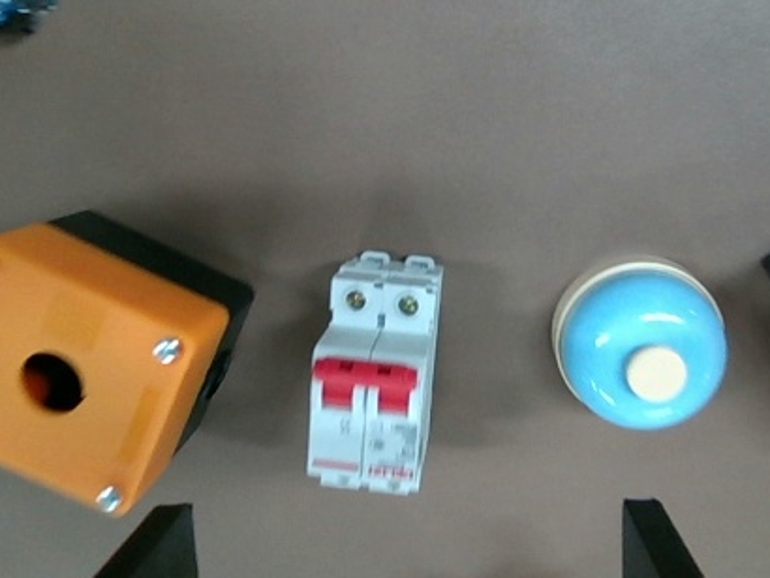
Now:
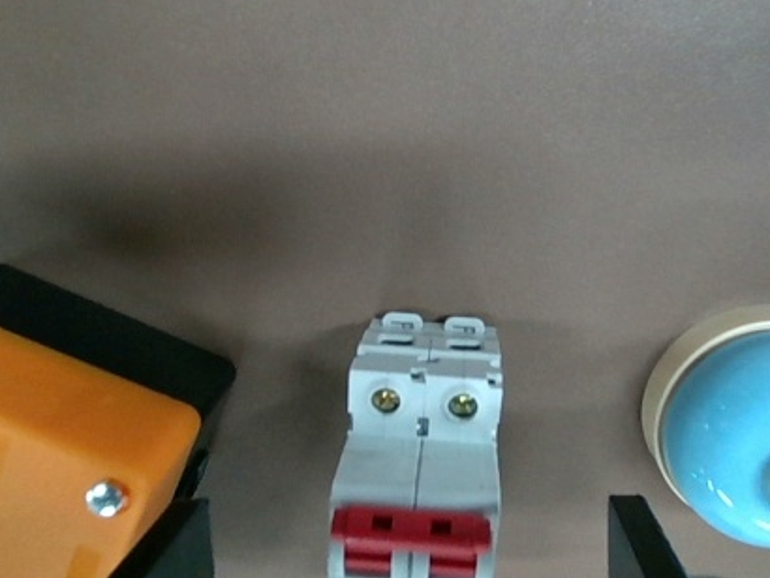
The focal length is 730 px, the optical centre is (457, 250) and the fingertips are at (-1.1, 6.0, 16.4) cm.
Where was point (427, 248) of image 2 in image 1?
[395, 207]
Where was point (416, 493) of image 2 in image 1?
[371, 353]
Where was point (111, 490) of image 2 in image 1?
[170, 346]
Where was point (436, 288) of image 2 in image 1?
[401, 236]
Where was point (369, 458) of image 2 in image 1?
[342, 336]
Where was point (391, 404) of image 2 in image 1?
[360, 303]
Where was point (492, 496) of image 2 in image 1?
[422, 358]
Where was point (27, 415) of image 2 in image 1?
[117, 296]
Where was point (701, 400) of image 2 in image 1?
[584, 316]
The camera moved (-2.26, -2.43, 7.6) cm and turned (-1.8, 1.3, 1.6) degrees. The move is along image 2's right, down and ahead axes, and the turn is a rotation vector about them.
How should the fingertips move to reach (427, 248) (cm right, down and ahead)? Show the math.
In image 1: (395, 207)
Lens distortion: small
Without the rotation = (395, 207) rotated by (1.8, -1.3, -1.6) degrees = (377, 186)
Parallax in y = 186 - 248 = -62 px
Pixels from centre = 186 - 250 = -64 px
Depth = (focal length * move down - pixels from centre * move ahead) / parallax = (730 * (-2.43) - (-64) * 7.6) / (-62) = (-1773.9 - (-486.4)) / (-62) = -1287.5 / (-62) = 20.8 cm
Right of the camera = (x - centre x) * depth / focal length = (427 - 457) * 20.8 / 730 = -0.9 cm
Down from the camera = (y - centre y) * depth / focal length = (248 - 250) * 20.8 / 730 = -0.1 cm
From the fingertips = (right, down, depth) - fingertips = (-0.9, -0.1, 20.8) - (-1.1, 6.0, 16.4) = (0.2, -6.1, 4.4) cm
Between the fingers? no
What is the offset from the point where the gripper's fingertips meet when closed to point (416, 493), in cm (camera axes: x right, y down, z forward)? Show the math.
In image 1: (371, 353)
Lens distortion: small
Without the rotation = (371, 353) rotated by (1.8, -1.3, -1.6) degrees = (357, 333)
Parallax in y = 333 - 493 = -160 px
Pixels from centre = 333 - 250 = 83 px
Depth = (focal length * move down - pixels from centre * move ahead) / parallax = (730 * (-2.43) - 83 * 7.6) / (-160) = (-1773.9 - 630.8) / (-160) = -2404.7 / (-160) = 15.0 cm
Right of the camera = (x - centre x) * depth / focal length = (416 - 457) * 15.0 / 730 = -0.8 cm
Down from the camera = (y - centre y) * depth / focal length = (493 - 250) * 15.0 / 730 = 5.0 cm
From the fingertips = (right, down, depth) - fingertips = (-0.8, 5.0, 15.0) - (-1.1, 6.0, 16.4) = (0.3, -1.0, -1.4) cm
Between the fingers? maybe
